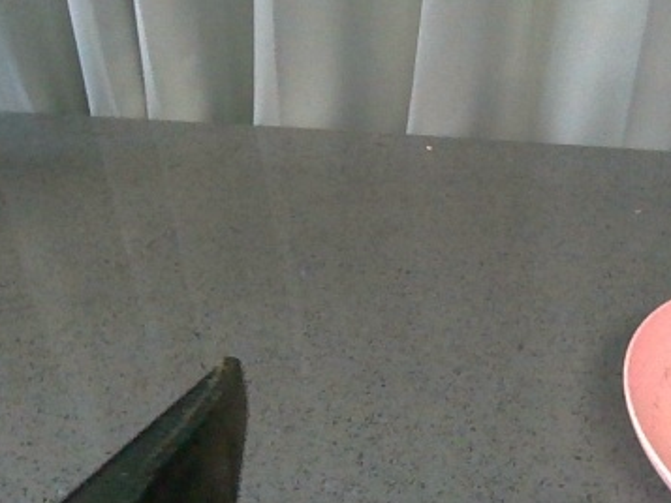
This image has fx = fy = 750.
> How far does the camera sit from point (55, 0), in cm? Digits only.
75.8
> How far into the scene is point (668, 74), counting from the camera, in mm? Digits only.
649
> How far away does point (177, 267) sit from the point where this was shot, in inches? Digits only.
22.1
